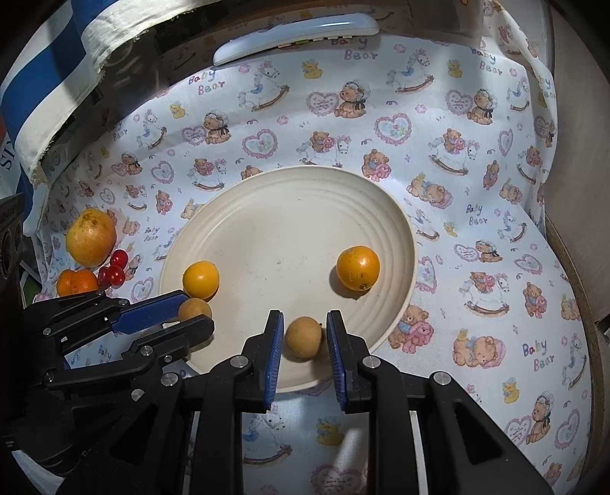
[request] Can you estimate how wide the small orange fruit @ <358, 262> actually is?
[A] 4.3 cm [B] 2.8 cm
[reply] B
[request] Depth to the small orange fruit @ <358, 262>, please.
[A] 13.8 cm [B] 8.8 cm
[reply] A
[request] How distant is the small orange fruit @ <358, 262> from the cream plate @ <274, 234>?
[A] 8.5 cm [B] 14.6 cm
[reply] A
